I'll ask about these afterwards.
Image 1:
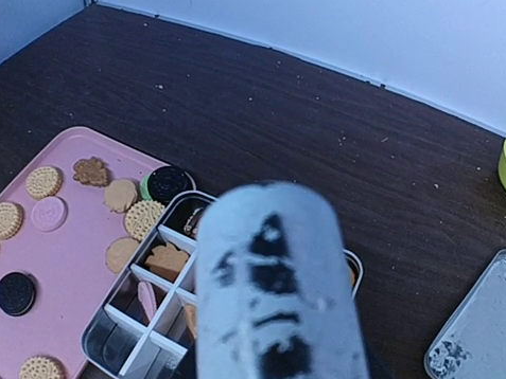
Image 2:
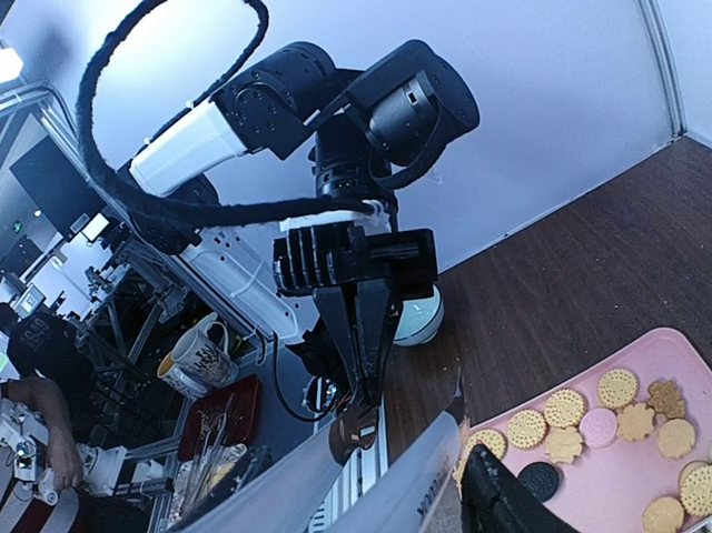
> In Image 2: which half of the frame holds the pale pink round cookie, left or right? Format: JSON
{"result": "right"}
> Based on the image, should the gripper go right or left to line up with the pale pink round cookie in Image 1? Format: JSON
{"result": "left"}
